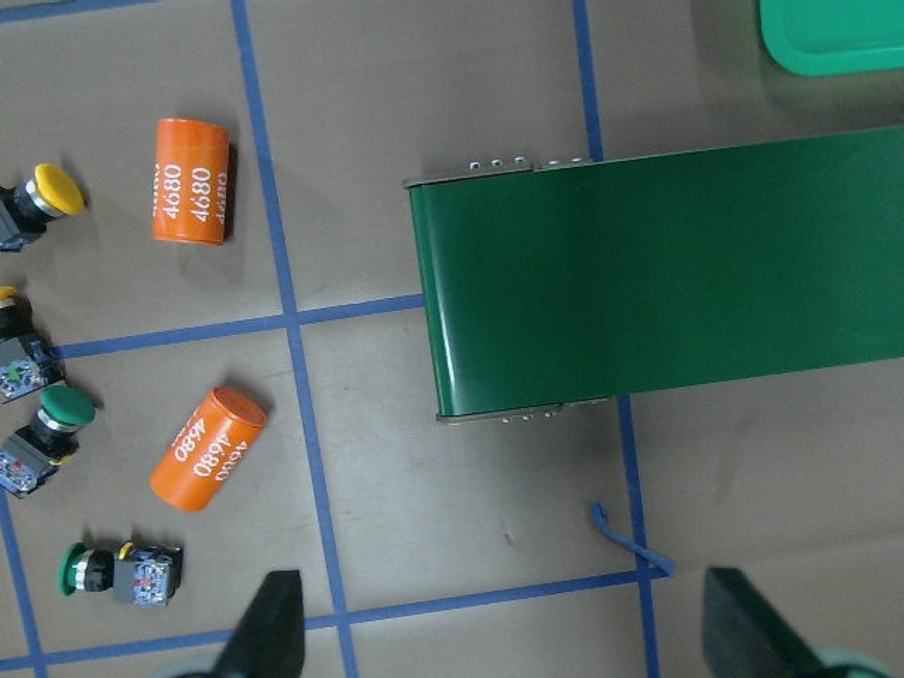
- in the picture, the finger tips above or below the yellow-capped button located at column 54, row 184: Below
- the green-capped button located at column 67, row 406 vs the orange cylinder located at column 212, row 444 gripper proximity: The orange cylinder
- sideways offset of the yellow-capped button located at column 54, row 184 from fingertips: 11 in left
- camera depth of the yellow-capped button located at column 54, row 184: 18 in
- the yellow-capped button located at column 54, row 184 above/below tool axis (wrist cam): 5 in up
